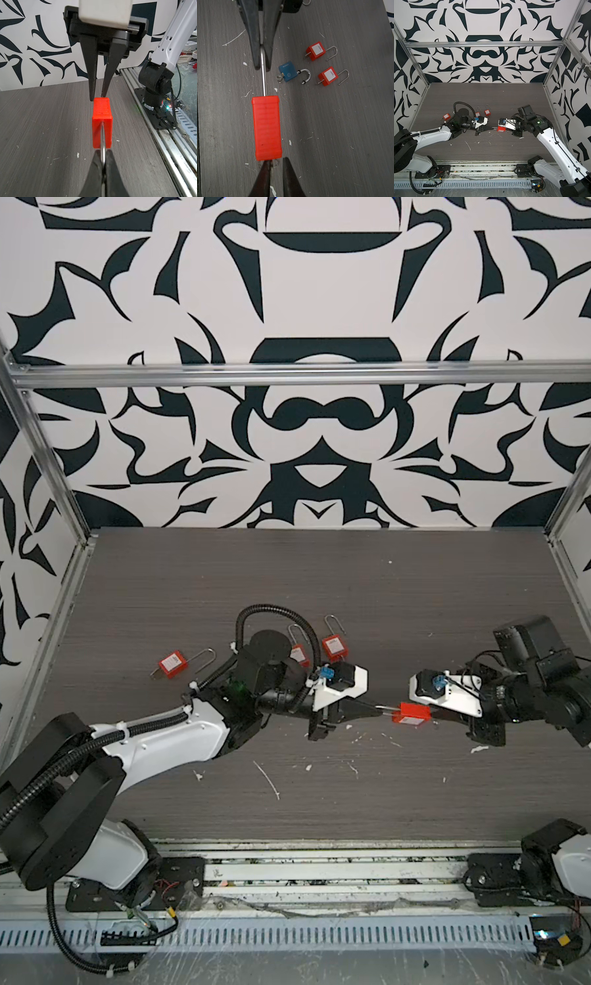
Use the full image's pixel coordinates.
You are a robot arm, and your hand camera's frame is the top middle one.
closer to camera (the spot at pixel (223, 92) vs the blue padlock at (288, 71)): The spot at pixel (223, 92).
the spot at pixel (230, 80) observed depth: 0.26 meters.
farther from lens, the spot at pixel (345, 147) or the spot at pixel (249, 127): The spot at pixel (345, 147).
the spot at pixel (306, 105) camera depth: 0.33 meters.
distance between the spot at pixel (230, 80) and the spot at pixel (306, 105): 0.21 meters.
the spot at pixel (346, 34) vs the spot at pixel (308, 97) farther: The spot at pixel (346, 34).
